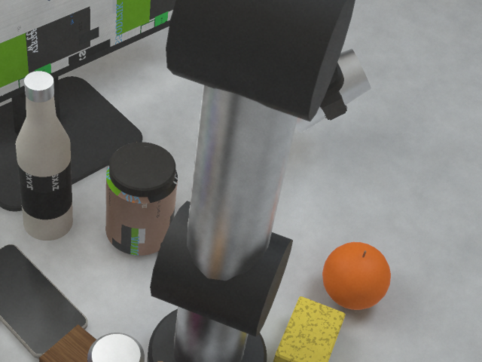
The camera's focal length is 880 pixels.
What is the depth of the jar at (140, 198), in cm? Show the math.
Real span: about 13.8 cm
Edges: (140, 255), (142, 142)
Span in the image = sqrt((142 - 140)^2 + (255 - 142)^2) = 113 px
Distance from the camera = focal length * real span / span in the image = 880 * 13.8 / 113 = 107.5 cm
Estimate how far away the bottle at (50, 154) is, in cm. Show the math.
Real span: about 5.8 cm
Edges: (17, 156), (70, 154)
Span in the image = sqrt((70 - 17)^2 + (156 - 154)^2) = 53 px
Distance from the camera = focal length * real span / span in the image = 880 * 5.8 / 53 = 96.3 cm
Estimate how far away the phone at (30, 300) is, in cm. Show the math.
Real span: about 7.4 cm
Edges: (5, 325), (50, 281)
Span in the image = sqrt((50 - 5)^2 + (325 - 281)^2) = 63 px
Distance from the camera = focal length * real span / span in the image = 880 * 7.4 / 63 = 103.4 cm
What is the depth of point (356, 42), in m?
1.401
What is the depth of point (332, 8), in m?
0.576
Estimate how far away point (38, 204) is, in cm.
101.6
